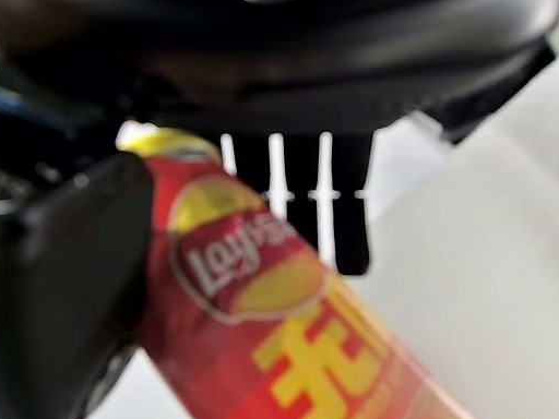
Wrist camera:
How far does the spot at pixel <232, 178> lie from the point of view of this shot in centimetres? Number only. 9.0
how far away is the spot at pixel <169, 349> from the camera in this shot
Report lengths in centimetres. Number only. 7.4
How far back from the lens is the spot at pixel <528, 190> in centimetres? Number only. 28.0
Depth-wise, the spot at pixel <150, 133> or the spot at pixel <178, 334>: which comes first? spot at pixel <178, 334>
